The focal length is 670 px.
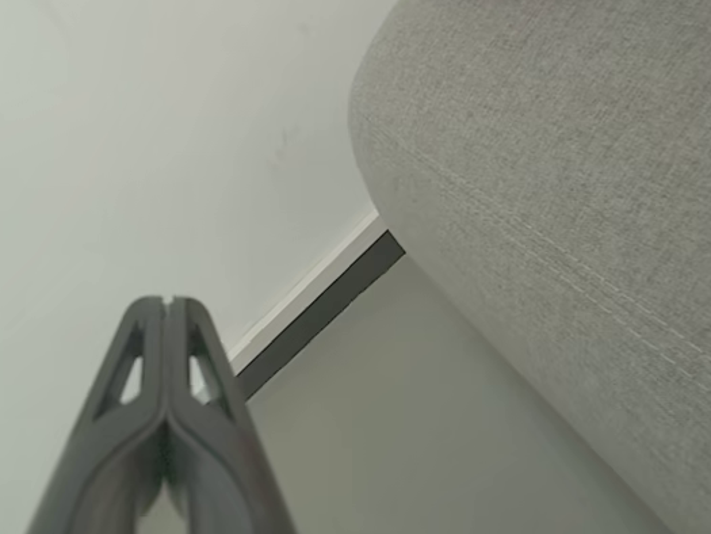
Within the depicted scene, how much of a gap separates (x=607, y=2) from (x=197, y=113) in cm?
44.4

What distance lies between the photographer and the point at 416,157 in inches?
14.29

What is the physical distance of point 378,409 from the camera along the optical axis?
2.421 ft

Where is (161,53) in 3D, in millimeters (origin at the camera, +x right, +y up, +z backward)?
(-182, 205, -604)

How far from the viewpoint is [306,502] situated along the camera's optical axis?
721 mm

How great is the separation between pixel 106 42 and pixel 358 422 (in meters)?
0.475

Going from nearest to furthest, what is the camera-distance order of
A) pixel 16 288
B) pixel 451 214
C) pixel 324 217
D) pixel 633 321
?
pixel 633 321 → pixel 451 214 → pixel 16 288 → pixel 324 217

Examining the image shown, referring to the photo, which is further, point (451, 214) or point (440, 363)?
point (440, 363)

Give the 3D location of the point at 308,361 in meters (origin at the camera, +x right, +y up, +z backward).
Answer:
(-0.062, -0.120, -0.849)

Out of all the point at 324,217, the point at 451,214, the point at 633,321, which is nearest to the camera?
the point at 633,321

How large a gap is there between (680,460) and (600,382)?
0.037 metres

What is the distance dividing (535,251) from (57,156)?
49.7cm

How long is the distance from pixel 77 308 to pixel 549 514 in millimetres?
494

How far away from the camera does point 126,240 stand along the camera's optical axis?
676mm

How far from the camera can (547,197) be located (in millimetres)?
276

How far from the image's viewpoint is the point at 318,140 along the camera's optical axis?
70.9 cm

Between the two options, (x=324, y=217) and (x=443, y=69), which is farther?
(x=324, y=217)

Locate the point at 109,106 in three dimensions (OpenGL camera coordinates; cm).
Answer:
(-23.7, 15.8, -60.6)

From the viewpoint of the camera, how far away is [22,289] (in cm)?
65.4

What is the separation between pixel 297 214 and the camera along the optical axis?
74.1cm

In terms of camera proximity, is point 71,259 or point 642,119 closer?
point 642,119

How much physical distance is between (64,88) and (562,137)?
18.86 inches

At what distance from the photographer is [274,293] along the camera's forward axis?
0.778 m
